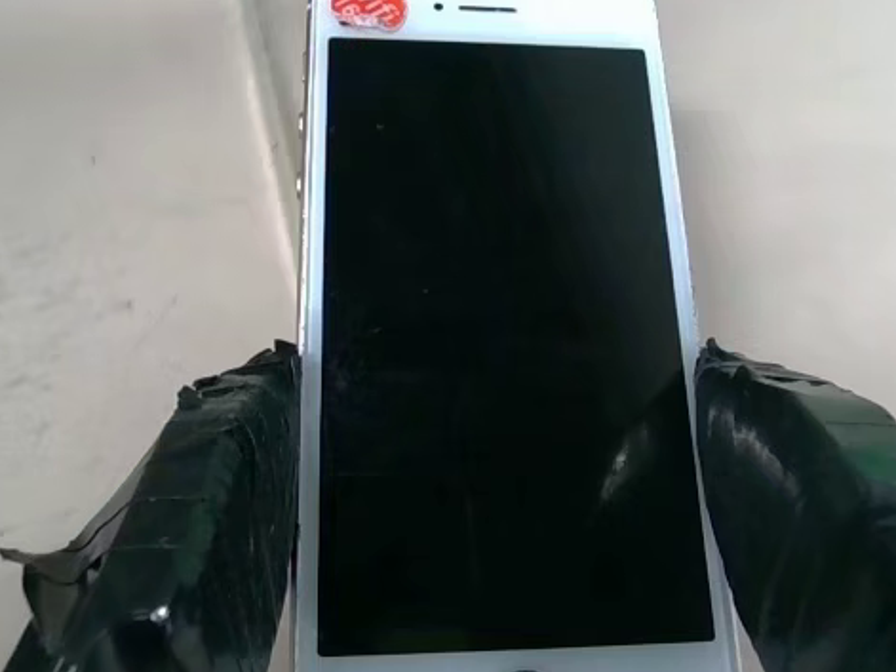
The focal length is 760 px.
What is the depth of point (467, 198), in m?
0.11
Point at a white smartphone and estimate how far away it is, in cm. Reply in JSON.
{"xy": [512, 600], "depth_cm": 9.0}
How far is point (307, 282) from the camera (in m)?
0.10
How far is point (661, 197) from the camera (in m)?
0.11
